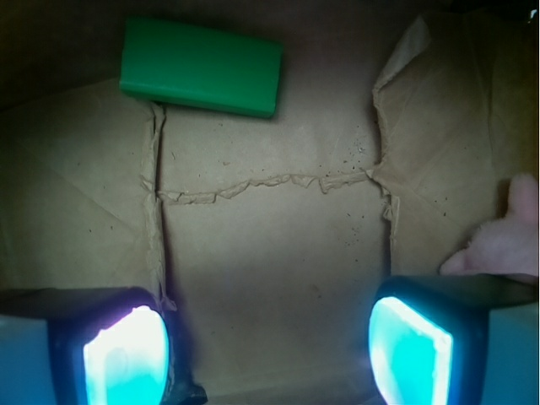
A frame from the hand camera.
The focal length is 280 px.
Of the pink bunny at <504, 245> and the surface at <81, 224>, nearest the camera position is the pink bunny at <504, 245>.
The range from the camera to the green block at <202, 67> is 11.6 cm.
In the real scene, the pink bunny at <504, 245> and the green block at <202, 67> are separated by 14.5 cm, point to point.
